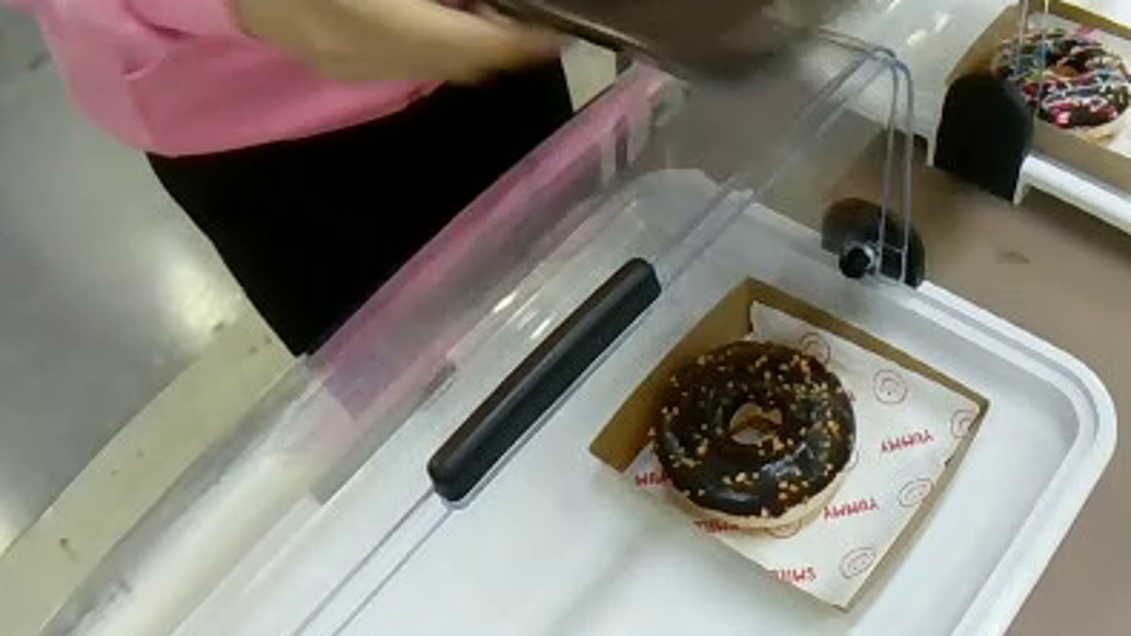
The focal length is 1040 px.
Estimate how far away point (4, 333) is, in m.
1.930
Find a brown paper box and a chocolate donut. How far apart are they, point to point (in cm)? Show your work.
Brown paper box: at (619, 439), depth ≈ 48.2 cm
Chocolate donut: at (754, 419), depth ≈ 48.2 cm
Difference in the image plane ≈ 6.3 cm
Depth difference = 48.2 − 48.2 = 0.0 cm
Total distance = √(difference in the image plane² + depth difference²) = √(6.3² + 0.0²) = 6.3 cm
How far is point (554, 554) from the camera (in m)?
0.482
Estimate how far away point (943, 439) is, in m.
0.485
